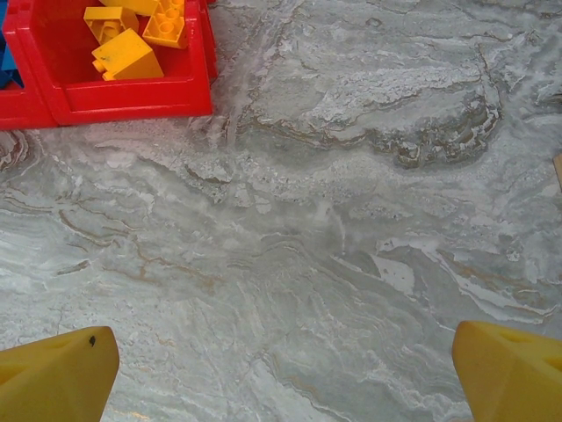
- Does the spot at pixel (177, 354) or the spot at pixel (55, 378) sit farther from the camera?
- the spot at pixel (177, 354)
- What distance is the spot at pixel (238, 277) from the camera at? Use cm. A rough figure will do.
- approximately 25 cm
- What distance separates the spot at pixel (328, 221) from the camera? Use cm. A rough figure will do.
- approximately 26 cm
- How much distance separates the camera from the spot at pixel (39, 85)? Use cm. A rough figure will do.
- approximately 24 cm
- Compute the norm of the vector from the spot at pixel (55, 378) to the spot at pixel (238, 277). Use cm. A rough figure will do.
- approximately 18 cm
